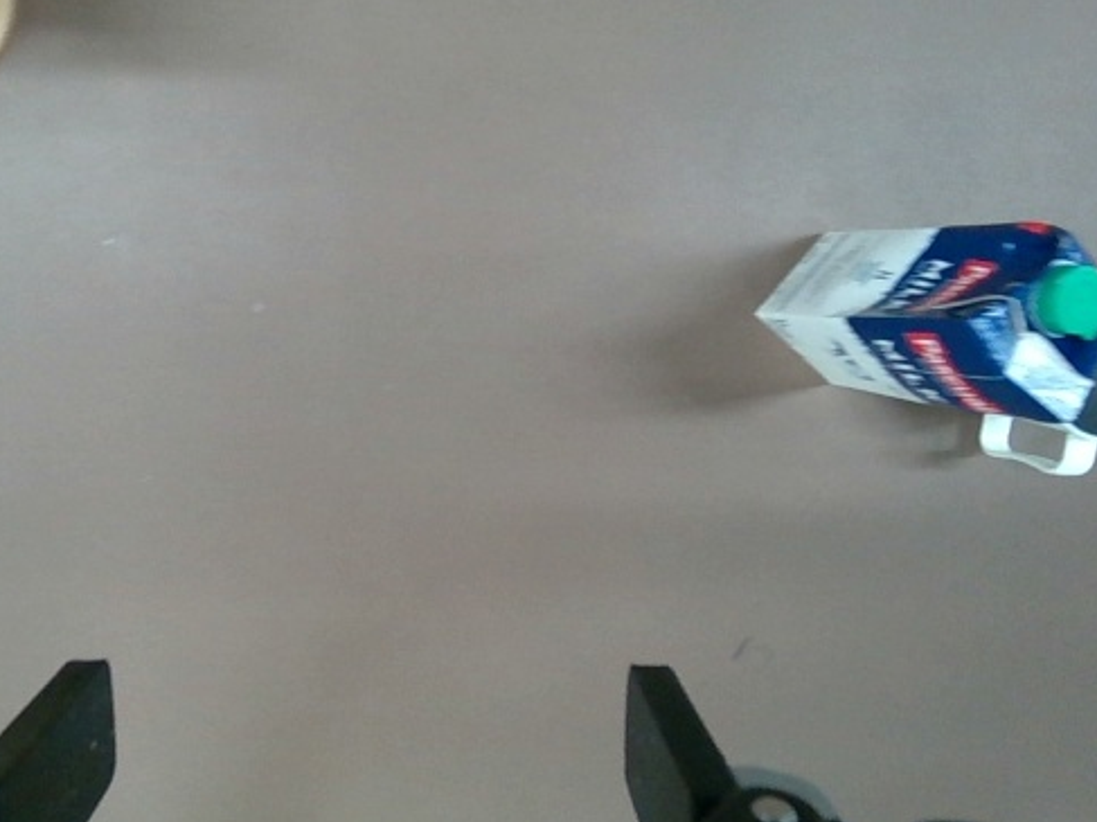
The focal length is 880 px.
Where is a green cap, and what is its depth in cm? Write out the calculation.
Location: (1071, 293)
Opposite edges: (1074, 264), (1074, 334)
Size in the image = 334 - 264 = 70 px
Actual size ~ 3.1 cm
Depth = focal length * actual size / size in the image = 880 * 3.1 / 70 = 39.0 cm
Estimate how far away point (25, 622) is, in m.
0.582
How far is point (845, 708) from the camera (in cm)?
61.7
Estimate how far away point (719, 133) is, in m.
0.561
